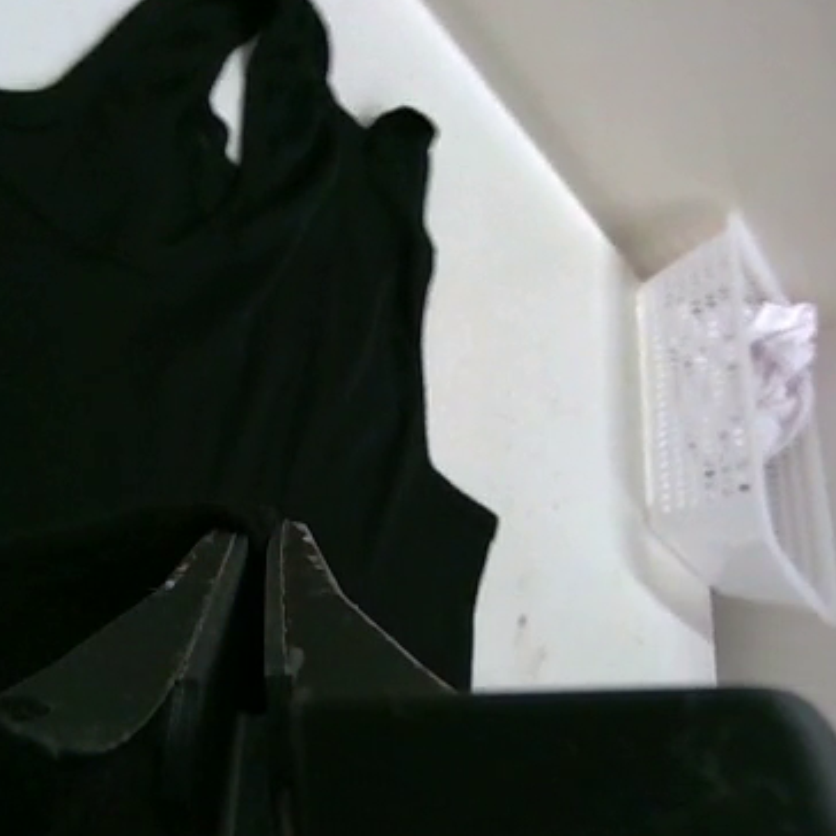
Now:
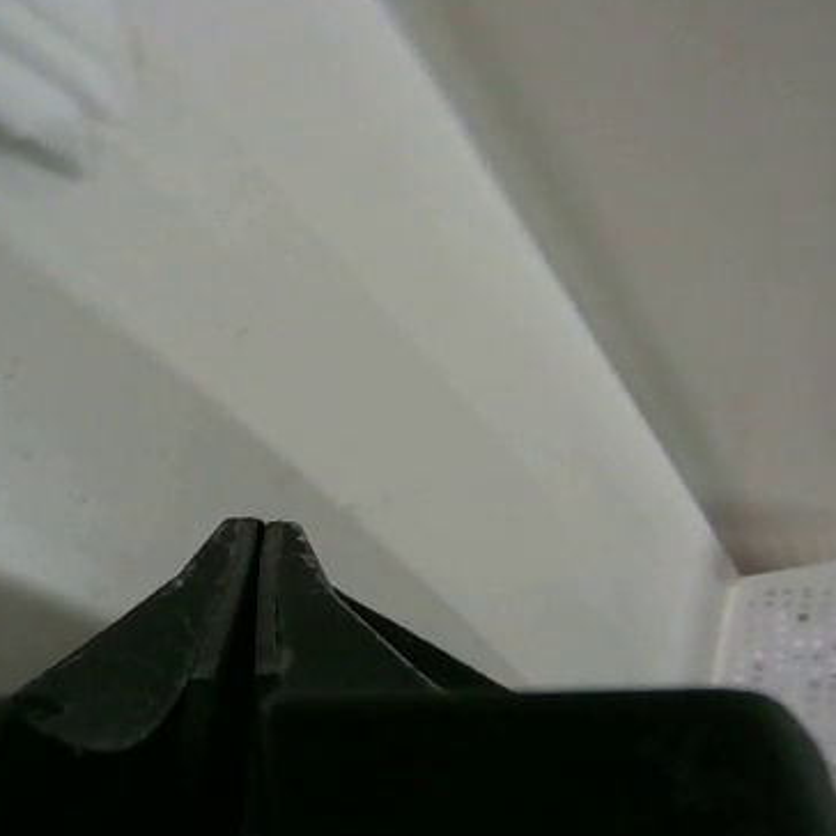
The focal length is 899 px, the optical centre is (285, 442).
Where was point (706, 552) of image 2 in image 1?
[608, 264]
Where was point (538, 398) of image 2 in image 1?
[437, 87]
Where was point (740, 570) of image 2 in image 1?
[639, 275]
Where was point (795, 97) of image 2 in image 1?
out of view
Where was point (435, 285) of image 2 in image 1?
out of view
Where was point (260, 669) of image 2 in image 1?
on the gripper
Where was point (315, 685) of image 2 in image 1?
on the gripper
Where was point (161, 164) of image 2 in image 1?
out of view
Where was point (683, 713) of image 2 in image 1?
on the gripper
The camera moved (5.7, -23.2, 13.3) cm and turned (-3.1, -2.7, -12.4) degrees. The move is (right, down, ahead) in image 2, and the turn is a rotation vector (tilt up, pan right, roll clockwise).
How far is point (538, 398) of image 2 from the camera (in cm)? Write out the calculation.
Same point in image 1: (437, 87)
Lens distortion: small
Without the rotation = (437, 87) rotated by (3.1, 2.7, 12.4) degrees = (565, 73)
Parallax in y = 73 - 398 = -325 px
Pixels from centre = 73 - 442 = -369 px
Depth = (focal length · move down - pixels from centre · move ahead) / parallax = (899 · (-23.2) - (-369) · 13.3) / (-325) = (-20856.8 - (-4907.7)) / (-325) = -15949.1 / (-325) = 49.1 cm
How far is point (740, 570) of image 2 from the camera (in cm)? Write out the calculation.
Same point in image 1: (639, 275)
Lens distortion: small
Without the rotation = (639, 275) rotated by (3.1, 2.7, 12.4) degrees = (726, 308)
Parallax in y = 308 - 570 = -262 px
Pixels from centre = 308 - 442 = -134 px
Depth = (focal length · move down - pixels from centre · move ahead) / parallax = (899 · (-23.2) - (-134) · 13.3) / (-262) = (-20856.8 - (-1782.2)) / (-262) = -19074.6 / (-262) = 72.8 cm
